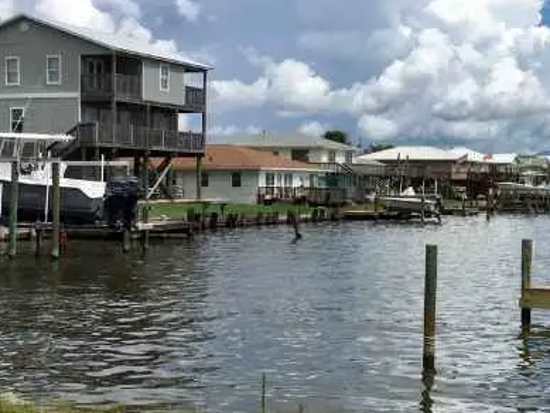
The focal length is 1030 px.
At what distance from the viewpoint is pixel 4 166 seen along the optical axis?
1857 inches

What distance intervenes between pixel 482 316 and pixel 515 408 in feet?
33.3

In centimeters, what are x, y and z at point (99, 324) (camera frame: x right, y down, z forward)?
(-382, 260, 2320)

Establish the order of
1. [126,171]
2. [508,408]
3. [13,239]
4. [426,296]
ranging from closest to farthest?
[508,408]
[426,296]
[13,239]
[126,171]

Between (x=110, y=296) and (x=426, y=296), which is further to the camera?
(x=110, y=296)

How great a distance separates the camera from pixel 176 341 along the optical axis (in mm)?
20670

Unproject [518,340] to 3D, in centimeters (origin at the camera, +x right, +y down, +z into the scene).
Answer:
(489, 270, 2024)

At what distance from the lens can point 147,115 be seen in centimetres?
6383

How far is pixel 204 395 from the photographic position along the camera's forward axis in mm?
15314

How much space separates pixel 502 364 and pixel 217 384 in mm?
5096

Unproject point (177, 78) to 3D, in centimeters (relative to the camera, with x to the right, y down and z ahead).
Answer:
(-607, -807, 6619)

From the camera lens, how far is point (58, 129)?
200ft

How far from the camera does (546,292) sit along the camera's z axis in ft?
63.9

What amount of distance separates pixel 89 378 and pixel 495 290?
16.3 meters

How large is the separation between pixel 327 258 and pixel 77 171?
64.5ft

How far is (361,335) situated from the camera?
21.4 meters

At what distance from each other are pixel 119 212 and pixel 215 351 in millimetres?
26341

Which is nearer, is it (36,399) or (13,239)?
(36,399)

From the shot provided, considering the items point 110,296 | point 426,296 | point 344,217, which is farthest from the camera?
point 344,217

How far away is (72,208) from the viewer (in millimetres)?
45915

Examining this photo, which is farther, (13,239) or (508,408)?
(13,239)

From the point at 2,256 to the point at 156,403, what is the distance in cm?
2624

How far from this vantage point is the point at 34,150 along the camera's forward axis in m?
55.2
